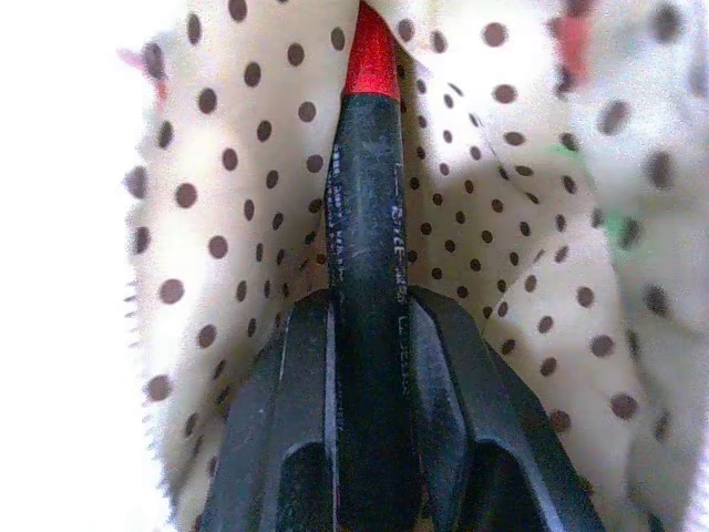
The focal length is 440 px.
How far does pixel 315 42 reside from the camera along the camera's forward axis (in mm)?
80

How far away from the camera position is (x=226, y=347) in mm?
77

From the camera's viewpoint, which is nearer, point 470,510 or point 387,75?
point 470,510

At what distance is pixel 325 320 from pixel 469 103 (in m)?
0.058

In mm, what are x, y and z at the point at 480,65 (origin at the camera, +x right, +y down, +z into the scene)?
(26, -40, 87)

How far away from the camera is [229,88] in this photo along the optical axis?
66mm

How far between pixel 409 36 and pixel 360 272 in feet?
0.172

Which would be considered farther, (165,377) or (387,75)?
(387,75)

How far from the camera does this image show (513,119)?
87 mm

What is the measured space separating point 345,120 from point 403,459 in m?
0.068

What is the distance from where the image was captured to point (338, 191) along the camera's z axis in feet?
0.290

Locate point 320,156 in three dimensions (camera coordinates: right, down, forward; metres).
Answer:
(-0.006, -0.022, 0.090)

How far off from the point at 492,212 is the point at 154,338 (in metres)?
0.080

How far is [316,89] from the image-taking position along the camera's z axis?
0.083 m

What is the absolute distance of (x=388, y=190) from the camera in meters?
0.088

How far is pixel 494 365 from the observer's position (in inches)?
2.69

